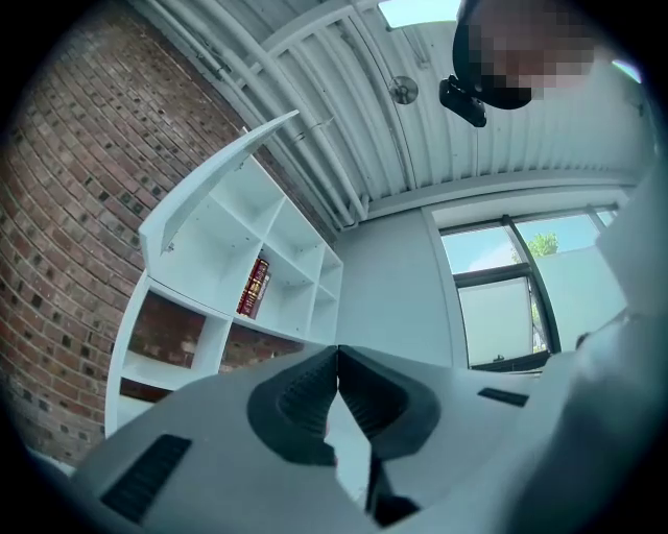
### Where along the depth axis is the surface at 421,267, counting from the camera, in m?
1.217 m

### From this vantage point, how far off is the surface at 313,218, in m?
1.558 m

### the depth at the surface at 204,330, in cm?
50.1 cm

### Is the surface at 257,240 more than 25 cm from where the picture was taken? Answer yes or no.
yes

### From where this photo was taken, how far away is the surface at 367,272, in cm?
144.3 cm

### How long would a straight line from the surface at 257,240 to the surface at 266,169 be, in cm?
83.6 cm

